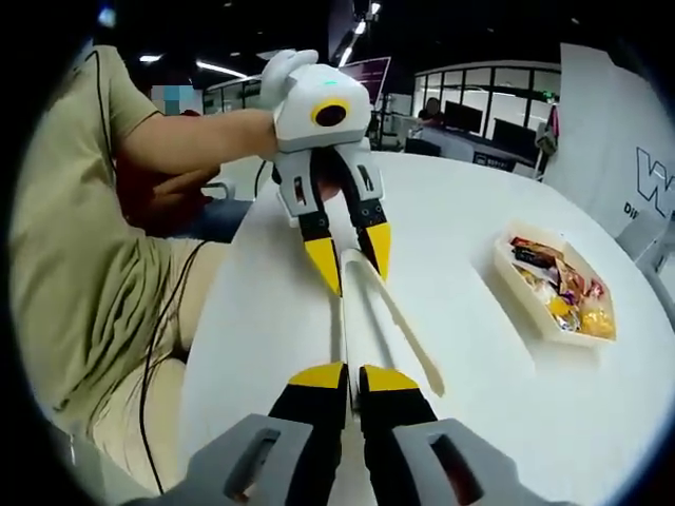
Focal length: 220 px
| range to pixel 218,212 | 66.7 cm |
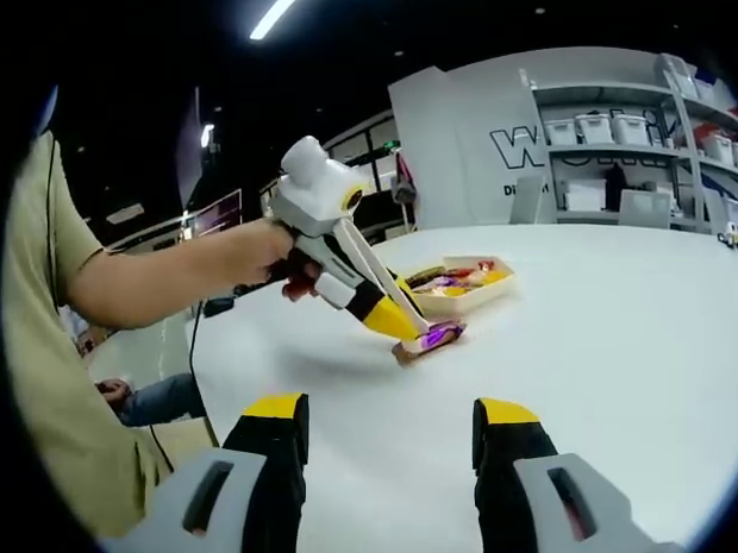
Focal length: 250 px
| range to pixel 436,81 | 221.1 cm |
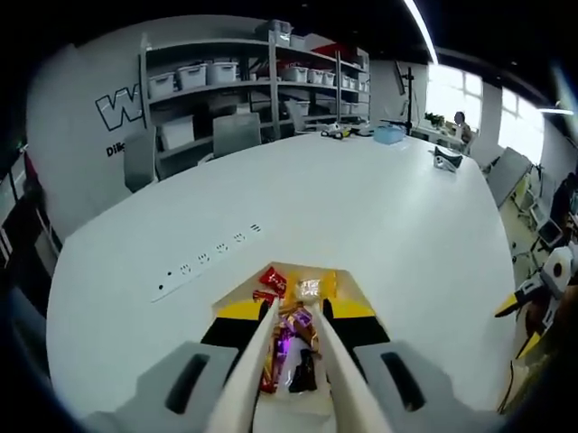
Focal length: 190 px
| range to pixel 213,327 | 7.3 cm |
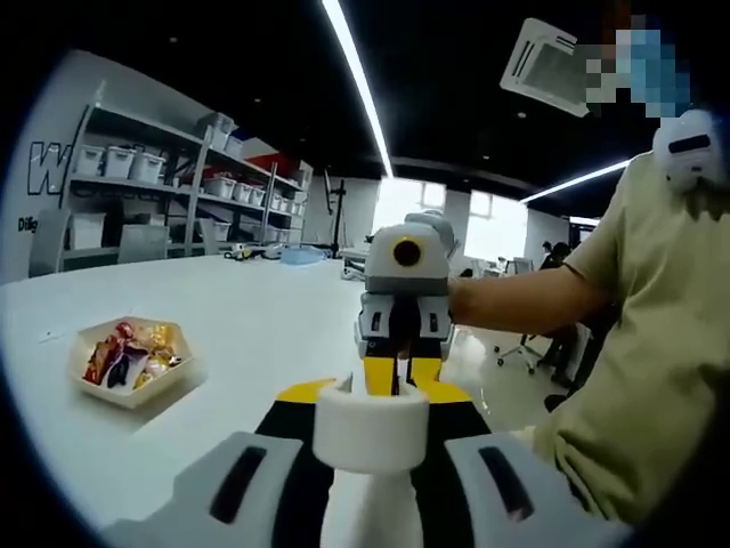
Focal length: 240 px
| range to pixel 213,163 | 244.3 cm |
